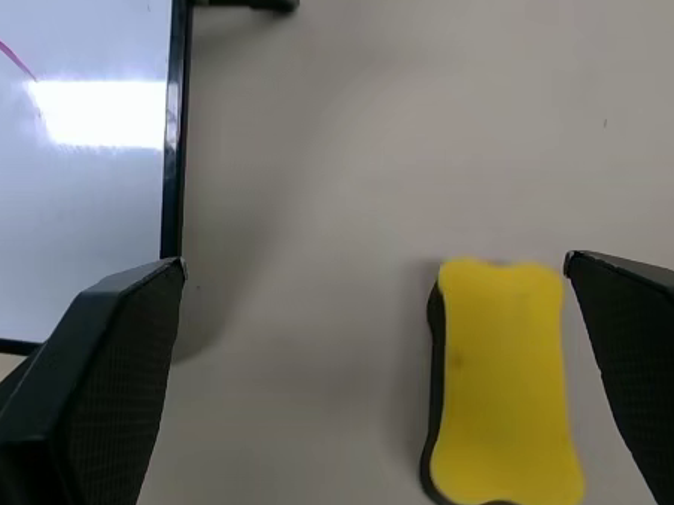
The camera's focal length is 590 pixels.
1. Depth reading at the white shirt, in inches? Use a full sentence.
I can't answer that: there isn't a white shirt in the photo.
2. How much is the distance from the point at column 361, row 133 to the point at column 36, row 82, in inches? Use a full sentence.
A string stretched from the point at column 361, row 133 to the point at column 36, row 82 would measure 4.3 inches.
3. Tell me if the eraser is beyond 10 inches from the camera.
No
